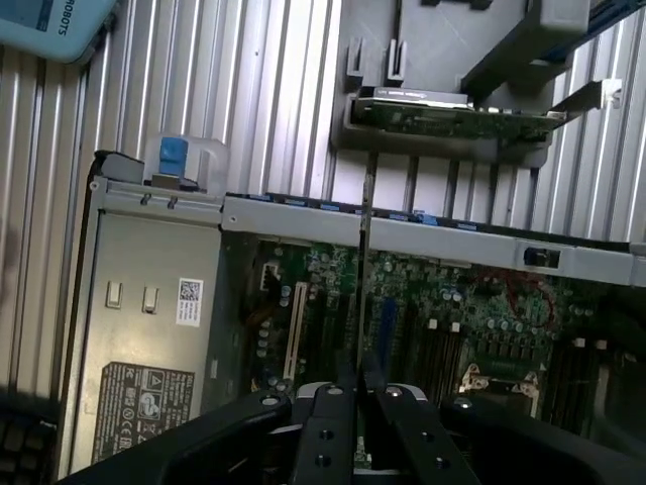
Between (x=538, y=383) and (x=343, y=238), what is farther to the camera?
(x=538, y=383)

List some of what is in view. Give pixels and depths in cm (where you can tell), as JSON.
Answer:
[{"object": "ram", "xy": [362, 264]}, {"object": "motherboard", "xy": [453, 313], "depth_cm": 36.1}]

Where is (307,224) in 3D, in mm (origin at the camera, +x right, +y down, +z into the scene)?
(-8, -12, 209)

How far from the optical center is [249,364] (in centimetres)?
36.3

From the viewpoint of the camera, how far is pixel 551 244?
0.216 m

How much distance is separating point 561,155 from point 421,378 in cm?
25.5

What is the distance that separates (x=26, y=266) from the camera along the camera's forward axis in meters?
0.372

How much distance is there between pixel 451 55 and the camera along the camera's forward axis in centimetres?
36.9

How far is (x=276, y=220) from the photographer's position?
209mm

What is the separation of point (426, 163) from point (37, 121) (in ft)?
1.207

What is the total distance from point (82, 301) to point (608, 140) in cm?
46.4

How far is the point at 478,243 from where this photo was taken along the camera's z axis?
212mm

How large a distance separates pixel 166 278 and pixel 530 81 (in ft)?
1.175

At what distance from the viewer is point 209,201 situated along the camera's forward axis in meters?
0.212

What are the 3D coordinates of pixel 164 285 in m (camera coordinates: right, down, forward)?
(-0.085, 0.021, 0.214)

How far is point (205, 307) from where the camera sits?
21.5 cm

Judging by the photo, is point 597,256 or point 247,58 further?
point 247,58

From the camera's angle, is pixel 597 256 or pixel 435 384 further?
pixel 435 384
